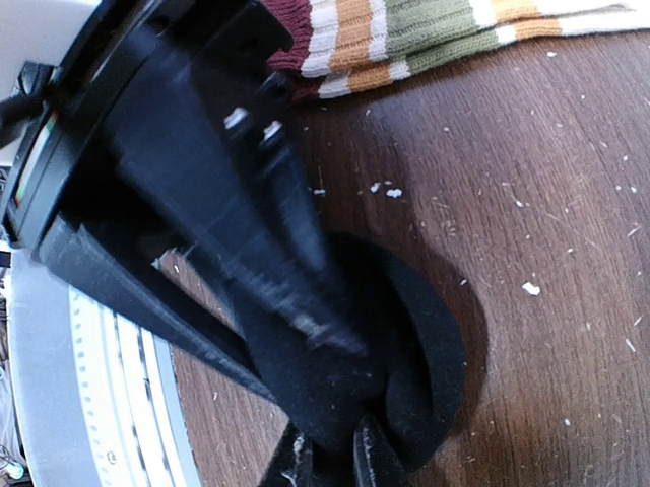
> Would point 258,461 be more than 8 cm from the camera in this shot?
Yes.
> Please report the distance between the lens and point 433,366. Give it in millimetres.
The camera is 85 mm from point 433,366.
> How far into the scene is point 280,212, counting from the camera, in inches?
2.8 in.
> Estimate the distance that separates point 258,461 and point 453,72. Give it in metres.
About 0.161 m.
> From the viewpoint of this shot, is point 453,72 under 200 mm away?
Yes.
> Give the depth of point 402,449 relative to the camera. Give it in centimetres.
7.9 cm or so.
